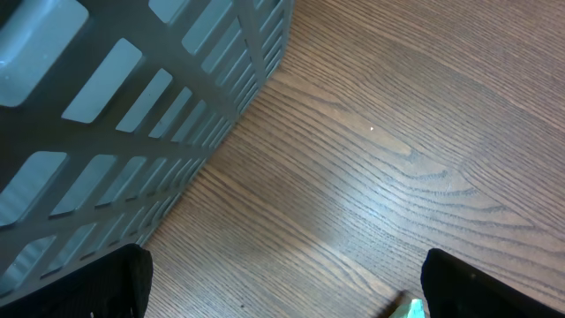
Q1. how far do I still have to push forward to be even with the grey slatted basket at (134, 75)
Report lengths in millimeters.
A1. 34 mm in the pointing direction.

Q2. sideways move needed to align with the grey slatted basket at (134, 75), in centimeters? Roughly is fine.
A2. 5 cm left, approximately.

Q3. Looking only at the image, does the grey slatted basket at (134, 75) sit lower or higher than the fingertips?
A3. The grey slatted basket at (134, 75) is higher in the image.

